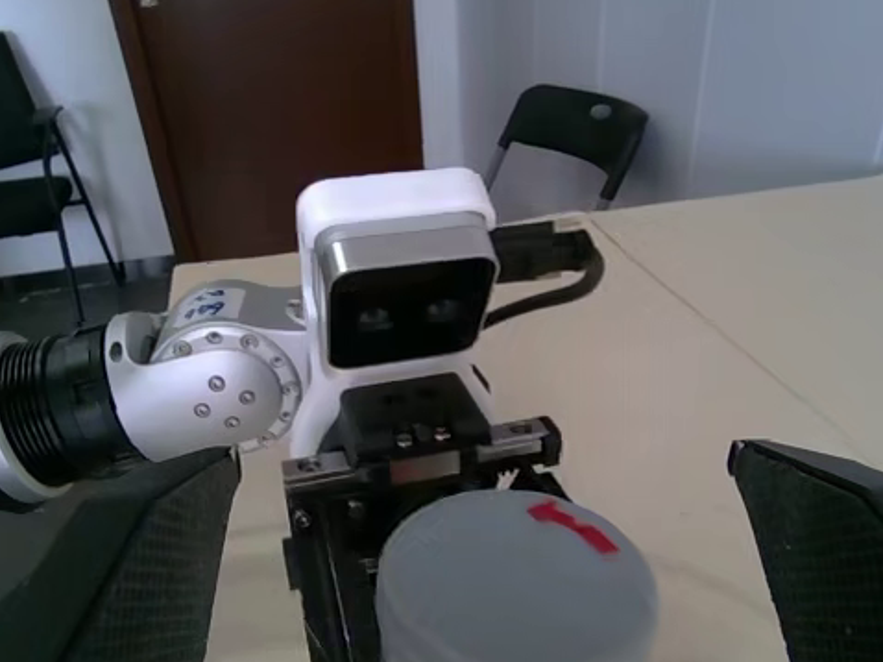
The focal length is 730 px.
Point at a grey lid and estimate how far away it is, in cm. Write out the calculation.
Location: (514, 596)
Endpoints: (377, 602), (656, 602)
Size in the image = 656 − 377 = 279 px
Real size ≈ 4.1 cm
Distance = focal length × real size / size in the image = 730 × 4.1 / 279 = 10.7 cm
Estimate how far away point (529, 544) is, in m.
0.12
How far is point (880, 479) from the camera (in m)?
0.08
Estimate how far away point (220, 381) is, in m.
0.25
